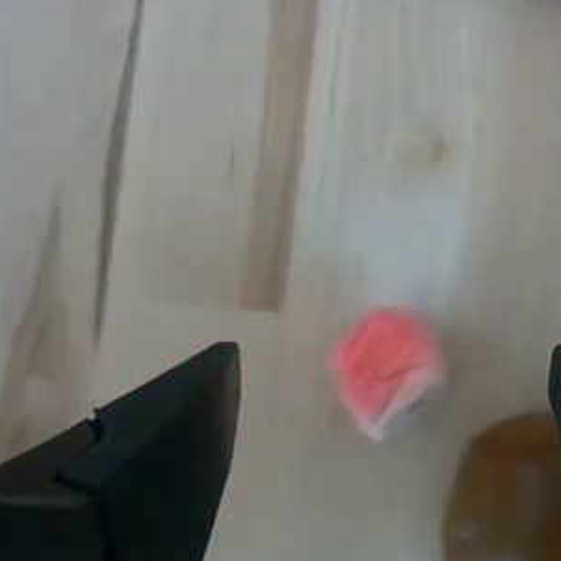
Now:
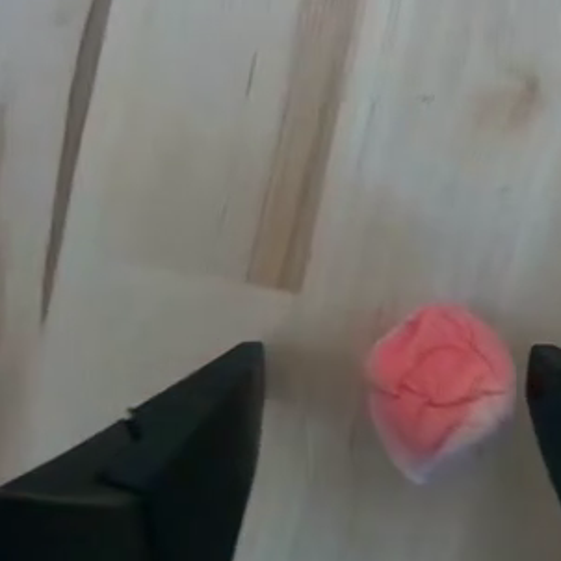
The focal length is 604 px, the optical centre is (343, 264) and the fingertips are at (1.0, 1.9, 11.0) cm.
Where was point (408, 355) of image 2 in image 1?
[363, 346]
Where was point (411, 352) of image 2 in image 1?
[362, 344]
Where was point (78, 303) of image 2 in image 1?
[121, 335]
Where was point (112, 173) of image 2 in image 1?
[138, 241]
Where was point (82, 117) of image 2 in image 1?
[114, 204]
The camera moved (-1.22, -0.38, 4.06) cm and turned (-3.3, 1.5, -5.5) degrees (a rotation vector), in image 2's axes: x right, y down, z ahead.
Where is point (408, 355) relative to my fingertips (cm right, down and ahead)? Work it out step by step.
In image 1: (363, 346)
Lens distortion: small
With the camera's turn undone = (363, 346) rotated by (3.3, -1.5, 5.5) degrees = (341, 312)
Shift in x = 341 - 408 = -67 px
Pixels from centre = 341 - 343 = -2 px
Depth = (focal length * move right - pixels from centre * move ahead) / shift = (604 * (-1.22) - (-2) * 4.06) / (-67) = (-736.88 - (-8.12)) / (-67) = -728.76 / (-67) = 10.9 cm
Right of the camera = (x - centre x) * depth / focal length = (408 - 343) * 10.9 / 604 = 1.2 cm
Down from the camera = (y - centre y) * depth / focal length = (355 - 264) * 10.9 / 604 = 1.6 cm
From the fingertips = (right, down, depth) - fingertips = (1.2, 1.6, 10.9) - (1.0, 1.9, 11.0) = (0.2, -0.3, -0.1) cm
If I closed now, would that point be between the fingertips? yes
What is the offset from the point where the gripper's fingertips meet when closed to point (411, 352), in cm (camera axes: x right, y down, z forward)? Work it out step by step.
In image 1: (362, 344)
Lens distortion: small
With the camera's turn undone = (362, 344) rotated by (3.3, -1.5, 5.5) degrees = (340, 310)
Shift in x = 340 - 411 = -71 px
Pixels from centre = 340 - 343 = -3 px
Depth = (focal length * move right - pixels from centre * move ahead) / shift = (604 * (-1.22) - (-3) * 4.06) / (-71) = (-736.88 - (-12.18)) / (-71) = -724.7 / (-71) = 10.2 cm
Right of the camera = (x - centre x) * depth / focal length = (411 - 343) * 10.2 / 604 = 1.1 cm
Down from the camera = (y - centre y) * depth / focal length = (352 - 264) * 10.2 / 604 = 1.5 cm
From the fingertips = (right, down, depth) - fingertips = (1.1, 1.5, 10.2) - (1.0, 1.9, 11.0) = (0.1, -0.4, -0.8) cm
If I closed now, would that point be between the fingertips? yes
